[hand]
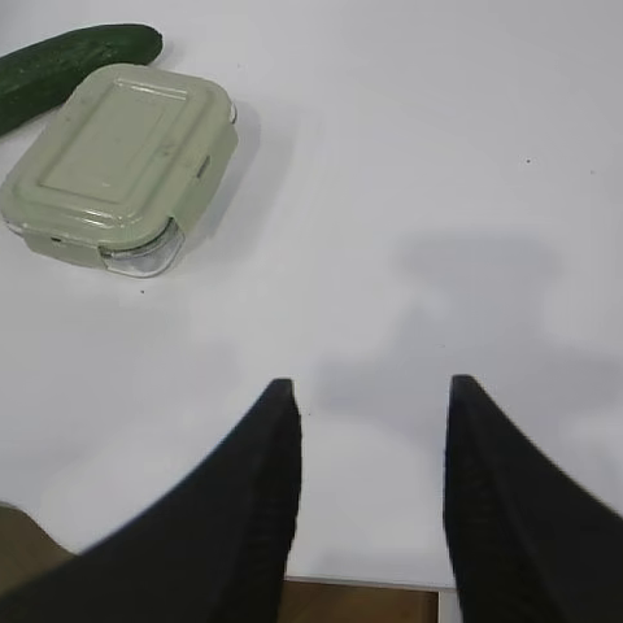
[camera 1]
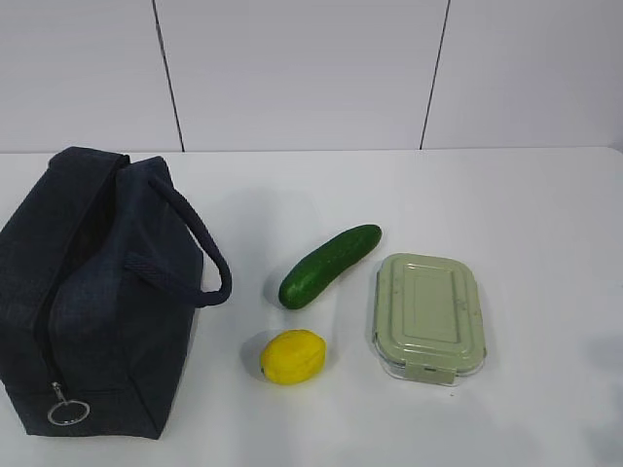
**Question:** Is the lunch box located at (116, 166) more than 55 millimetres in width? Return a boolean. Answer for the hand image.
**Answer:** true

